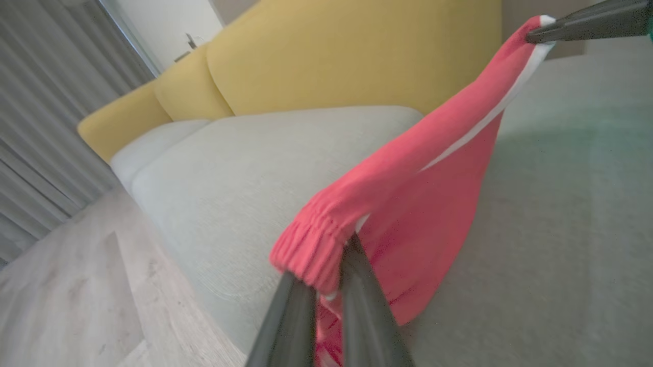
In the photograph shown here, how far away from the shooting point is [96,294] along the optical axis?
3.592ft

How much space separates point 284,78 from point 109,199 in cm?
237.8

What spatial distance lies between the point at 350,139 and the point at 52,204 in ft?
10.57

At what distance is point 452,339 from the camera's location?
0.16 metres

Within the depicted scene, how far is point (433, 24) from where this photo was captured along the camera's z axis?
1.550 ft

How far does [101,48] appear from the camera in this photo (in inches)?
91.11

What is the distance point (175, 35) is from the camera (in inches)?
69.88

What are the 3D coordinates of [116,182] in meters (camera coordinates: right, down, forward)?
(-2.239, -0.129, 2.582)

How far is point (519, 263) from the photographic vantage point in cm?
18.0

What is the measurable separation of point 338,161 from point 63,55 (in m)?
3.22

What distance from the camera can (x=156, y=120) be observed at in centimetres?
202.7

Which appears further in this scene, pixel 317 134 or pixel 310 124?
pixel 310 124

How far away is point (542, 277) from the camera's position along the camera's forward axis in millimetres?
166

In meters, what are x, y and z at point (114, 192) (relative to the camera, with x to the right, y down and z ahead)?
(-2.055, -0.018, 2.339)

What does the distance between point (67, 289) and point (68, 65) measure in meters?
2.20

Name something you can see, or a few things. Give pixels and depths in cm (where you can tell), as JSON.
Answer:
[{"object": "grey sofa seat", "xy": [561, 230], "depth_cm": 18.4}, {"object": "garment", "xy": [418, 204]}]

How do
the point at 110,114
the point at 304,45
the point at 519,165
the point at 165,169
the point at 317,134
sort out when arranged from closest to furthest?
the point at 519,165 < the point at 317,134 < the point at 304,45 < the point at 165,169 < the point at 110,114

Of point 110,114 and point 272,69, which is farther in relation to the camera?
point 110,114
